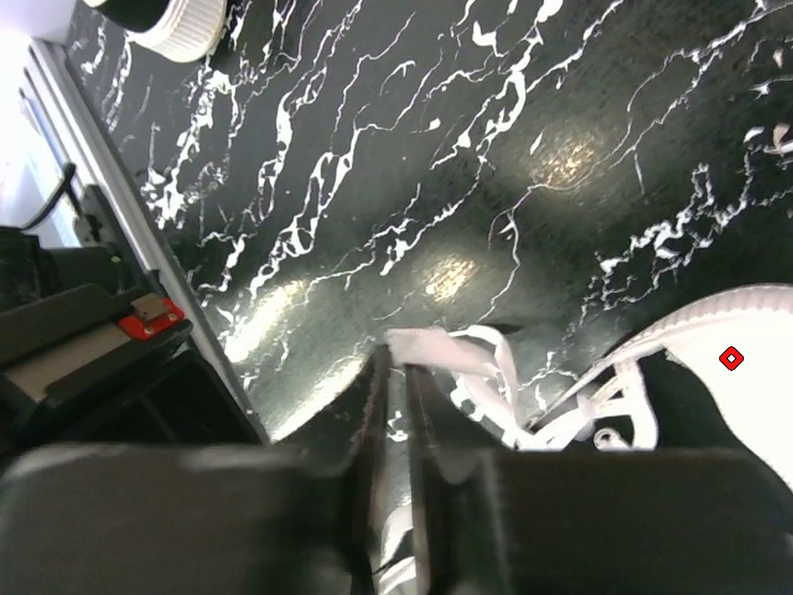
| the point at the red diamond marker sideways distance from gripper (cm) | right: 11.5 |
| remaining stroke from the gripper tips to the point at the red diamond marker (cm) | 0.9 |
